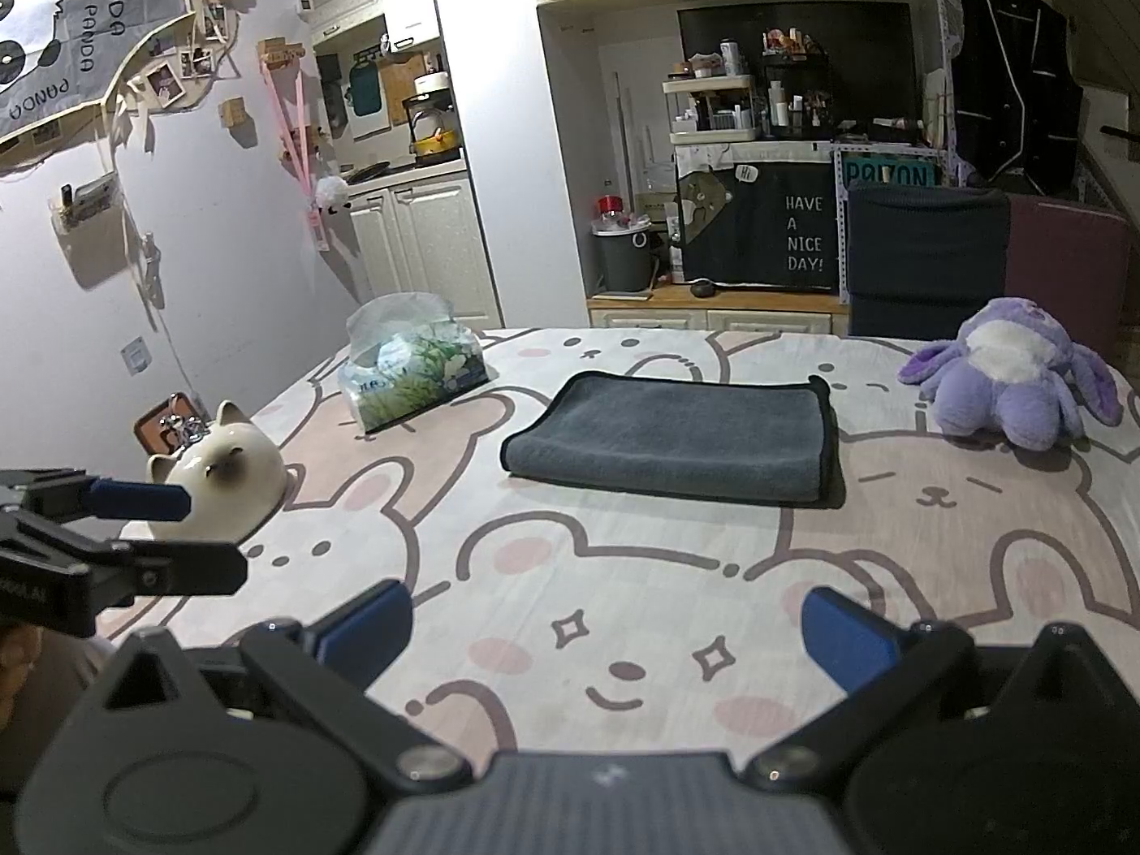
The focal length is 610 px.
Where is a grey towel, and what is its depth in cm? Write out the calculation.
Pixel: (611, 431)
Edges: (517, 433), (833, 440)
Apparent span = √((833 - 517)² + (440 - 433)²) = 316 px
Physical span ≈ 30.4 cm
Depth = focal length × physical span / apparent span = 610 × 30.4 / 316 = 58.7 cm
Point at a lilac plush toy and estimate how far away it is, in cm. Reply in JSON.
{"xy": [1003, 369], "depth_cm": 48.5}
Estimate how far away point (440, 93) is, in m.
2.24
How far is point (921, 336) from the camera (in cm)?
125.4
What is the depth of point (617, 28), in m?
2.17
